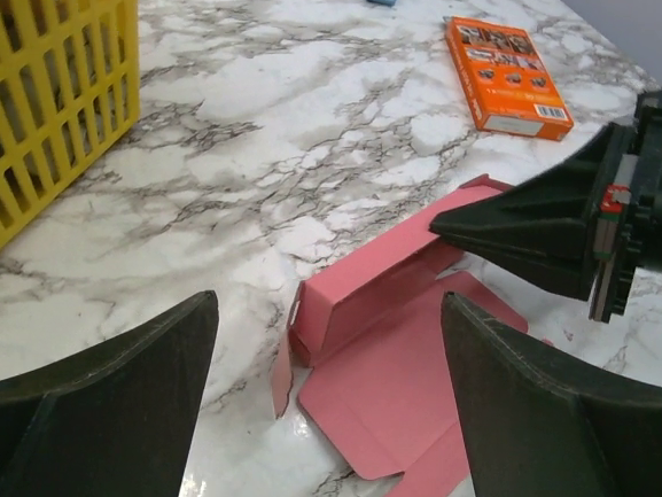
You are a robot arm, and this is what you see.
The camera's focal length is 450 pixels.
### the point at x=264, y=210 or the point at x=242, y=389 nearer to camera
The point at x=242, y=389

### Distance of the point at x=279, y=199 from the lens?
Approx. 35.1cm

### Calculate the distance from the point at x=279, y=199 to the point at x=264, y=210.
Approx. 1.7cm

